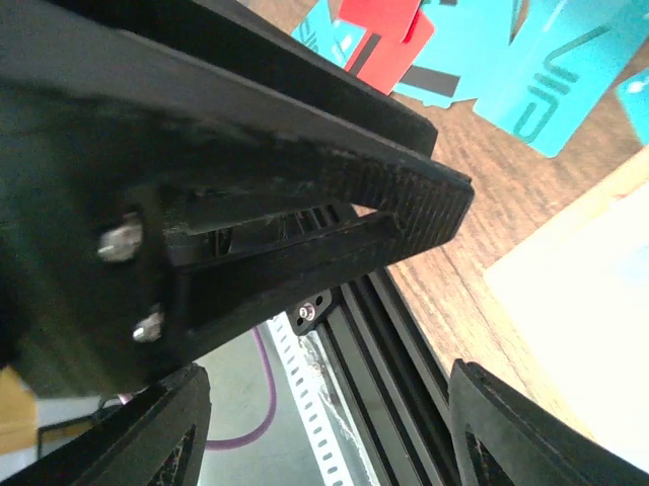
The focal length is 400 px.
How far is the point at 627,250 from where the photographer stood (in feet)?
0.533

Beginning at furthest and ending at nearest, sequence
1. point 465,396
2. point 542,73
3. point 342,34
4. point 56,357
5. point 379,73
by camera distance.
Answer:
point 342,34, point 379,73, point 542,73, point 465,396, point 56,357

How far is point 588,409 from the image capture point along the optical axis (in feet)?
0.565

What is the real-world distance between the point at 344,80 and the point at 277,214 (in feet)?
0.110

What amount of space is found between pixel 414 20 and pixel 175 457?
26.9cm

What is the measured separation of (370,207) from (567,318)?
16.1 cm

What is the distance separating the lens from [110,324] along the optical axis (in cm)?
6.2

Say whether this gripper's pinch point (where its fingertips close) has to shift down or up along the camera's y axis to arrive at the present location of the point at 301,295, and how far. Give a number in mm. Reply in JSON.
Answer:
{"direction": "up", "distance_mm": 24}

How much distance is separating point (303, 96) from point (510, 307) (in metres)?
0.176

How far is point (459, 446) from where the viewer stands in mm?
90

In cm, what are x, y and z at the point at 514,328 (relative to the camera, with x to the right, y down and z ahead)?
(10.1, 4.5, 20.6)

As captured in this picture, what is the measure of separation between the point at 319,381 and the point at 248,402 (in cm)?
14.9

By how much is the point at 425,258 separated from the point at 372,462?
6.28 inches

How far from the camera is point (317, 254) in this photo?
82mm

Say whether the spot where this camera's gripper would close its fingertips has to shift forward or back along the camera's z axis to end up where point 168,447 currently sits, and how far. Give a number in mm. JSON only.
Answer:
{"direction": "back", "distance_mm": 19}

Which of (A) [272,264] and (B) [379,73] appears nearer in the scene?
(A) [272,264]

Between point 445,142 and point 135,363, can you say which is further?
point 445,142

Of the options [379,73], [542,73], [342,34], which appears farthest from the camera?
[342,34]

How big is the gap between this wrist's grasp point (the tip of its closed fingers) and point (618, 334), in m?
0.139

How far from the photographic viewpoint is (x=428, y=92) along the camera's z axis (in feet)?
0.806

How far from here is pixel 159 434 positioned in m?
0.070

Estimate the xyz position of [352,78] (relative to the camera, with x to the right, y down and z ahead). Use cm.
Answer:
(0.6, -3.4, 8.0)

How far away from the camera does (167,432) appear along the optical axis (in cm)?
7.3

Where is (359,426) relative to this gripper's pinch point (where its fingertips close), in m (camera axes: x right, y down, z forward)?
(0.027, 0.107, 0.207)

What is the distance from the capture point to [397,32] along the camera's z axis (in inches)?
10.38

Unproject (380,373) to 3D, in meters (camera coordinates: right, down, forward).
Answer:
(0.042, 0.094, 0.284)

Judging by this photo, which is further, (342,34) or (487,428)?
(342,34)
